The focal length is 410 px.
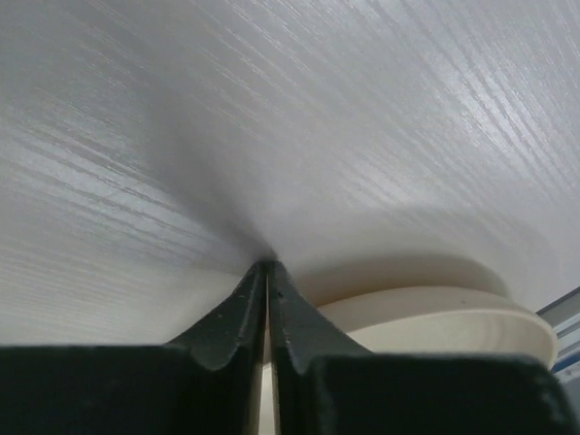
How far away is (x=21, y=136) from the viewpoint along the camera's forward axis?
9.6cm

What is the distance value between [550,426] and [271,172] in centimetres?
9.7

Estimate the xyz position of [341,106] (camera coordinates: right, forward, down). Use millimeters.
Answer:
(14, 111, -31)

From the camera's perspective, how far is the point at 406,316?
0.14 m

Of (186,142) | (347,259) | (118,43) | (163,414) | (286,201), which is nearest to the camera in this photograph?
(163,414)

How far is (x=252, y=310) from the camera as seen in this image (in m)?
0.10

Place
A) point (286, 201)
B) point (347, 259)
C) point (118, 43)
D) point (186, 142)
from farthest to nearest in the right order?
1. point (347, 259)
2. point (286, 201)
3. point (186, 142)
4. point (118, 43)

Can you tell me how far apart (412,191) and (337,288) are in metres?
0.05

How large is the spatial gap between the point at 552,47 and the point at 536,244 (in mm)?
95

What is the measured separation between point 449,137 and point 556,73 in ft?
0.11

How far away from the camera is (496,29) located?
10.7 cm

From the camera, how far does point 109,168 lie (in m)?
0.11

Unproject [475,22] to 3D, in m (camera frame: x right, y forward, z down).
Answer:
(0.048, 0.104, -0.050)

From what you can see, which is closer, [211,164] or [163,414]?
[163,414]

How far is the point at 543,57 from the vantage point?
0.381ft

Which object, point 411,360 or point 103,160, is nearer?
point 411,360

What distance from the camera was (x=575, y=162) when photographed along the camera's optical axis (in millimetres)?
150

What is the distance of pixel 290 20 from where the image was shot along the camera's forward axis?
93 millimetres

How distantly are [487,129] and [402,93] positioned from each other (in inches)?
1.42

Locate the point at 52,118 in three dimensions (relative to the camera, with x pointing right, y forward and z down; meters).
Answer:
(-0.057, 0.095, -0.024)

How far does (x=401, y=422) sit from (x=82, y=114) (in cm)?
9.7

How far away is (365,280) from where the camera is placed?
16.8 cm

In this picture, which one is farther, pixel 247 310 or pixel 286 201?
pixel 286 201
